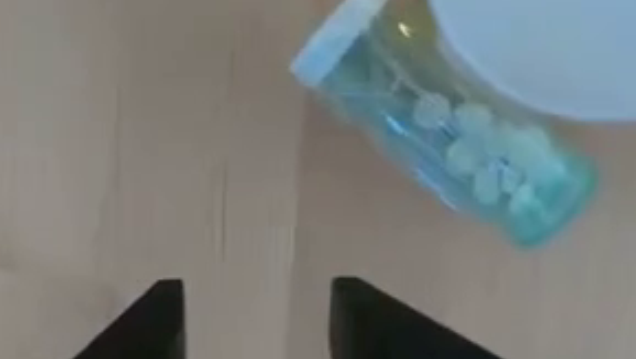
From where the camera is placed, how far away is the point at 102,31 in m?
0.173

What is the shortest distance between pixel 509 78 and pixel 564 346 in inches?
3.90

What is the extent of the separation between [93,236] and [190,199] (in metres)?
0.030

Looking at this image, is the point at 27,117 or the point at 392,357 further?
the point at 27,117

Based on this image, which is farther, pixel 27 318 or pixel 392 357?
pixel 27 318

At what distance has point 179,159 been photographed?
17.8 cm

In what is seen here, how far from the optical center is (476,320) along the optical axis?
17.9 cm

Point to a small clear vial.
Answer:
(443,137)

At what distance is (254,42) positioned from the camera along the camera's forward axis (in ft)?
0.555

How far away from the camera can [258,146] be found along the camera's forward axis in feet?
0.574

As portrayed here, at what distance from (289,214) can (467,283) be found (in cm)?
4.5

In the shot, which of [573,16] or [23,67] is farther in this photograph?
[23,67]

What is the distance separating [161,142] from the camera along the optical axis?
6.98 inches

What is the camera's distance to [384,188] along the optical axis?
17.4 cm

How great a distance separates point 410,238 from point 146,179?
2.66 inches

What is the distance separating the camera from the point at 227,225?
18.1 cm

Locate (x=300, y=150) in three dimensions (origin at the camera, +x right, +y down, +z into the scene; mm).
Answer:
(-5, -7, 174)

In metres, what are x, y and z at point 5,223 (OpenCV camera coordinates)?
(-0.088, 0.012, 0.189)
